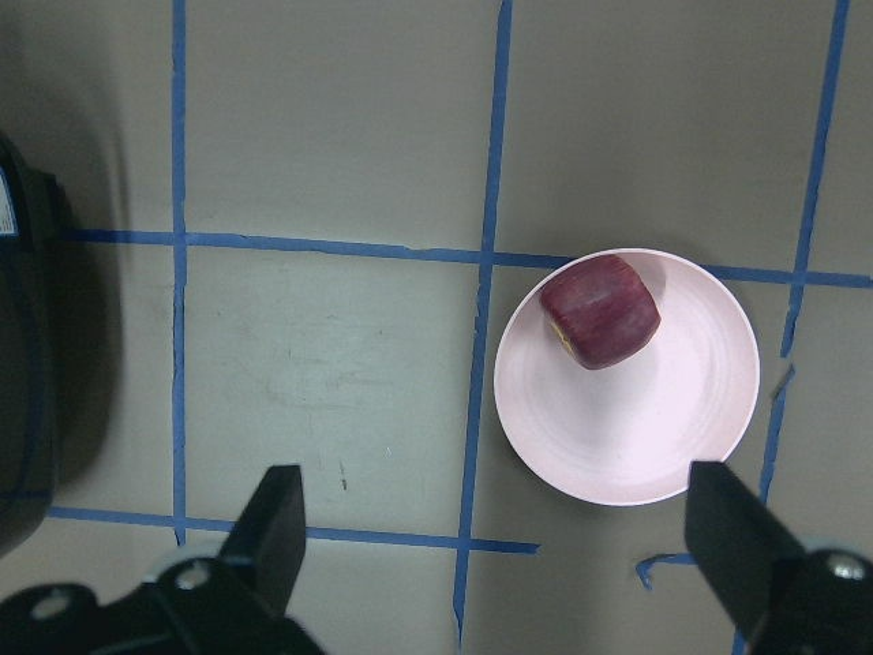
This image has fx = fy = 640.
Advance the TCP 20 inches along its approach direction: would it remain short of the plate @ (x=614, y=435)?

Nope

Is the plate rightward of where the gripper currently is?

Yep

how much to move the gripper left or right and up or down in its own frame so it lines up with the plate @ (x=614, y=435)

4.4 inches to the right and 4.7 inches down

